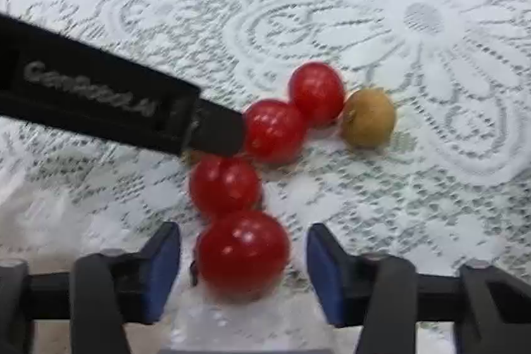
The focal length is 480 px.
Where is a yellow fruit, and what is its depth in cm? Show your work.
Pixel: (369, 113)
Edge pixels: (367, 88), (367, 147)
Apparent span = 147 - 88 = 59 px
True span ≈ 2.7 cm
Distance from the camera = focal length × true span / apparent span = 480 × 2.7 / 59 = 22.0 cm
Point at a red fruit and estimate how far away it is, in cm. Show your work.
Pixel: (316, 93)
Edge pixels: (298, 68), (338, 116)
Apparent span = √((338 - 298)² + (116 - 68)²) = 62 px
True span ≈ 3.0 cm
Distance from the camera = focal length × true span / apparent span = 480 × 3.0 / 62 = 23.2 cm
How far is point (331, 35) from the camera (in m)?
0.288
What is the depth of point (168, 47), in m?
0.291
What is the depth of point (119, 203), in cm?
20.8
